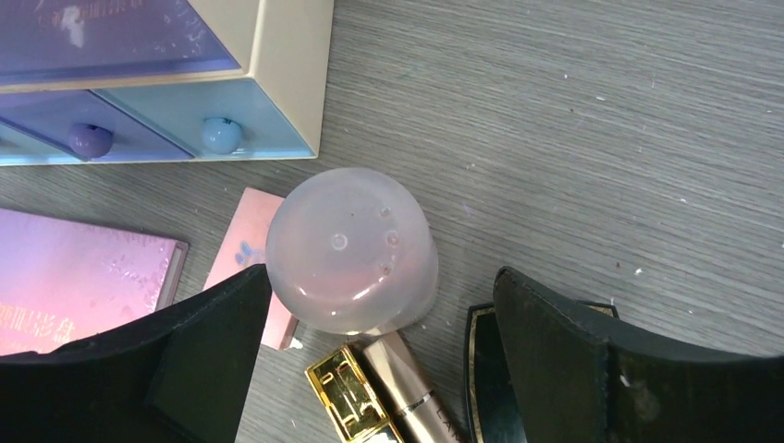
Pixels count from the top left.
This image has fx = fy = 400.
Do you know how far the fingertips are from the blue drawer at (44, 114)? Answer in a sentence.
Distance is 0.181 metres.

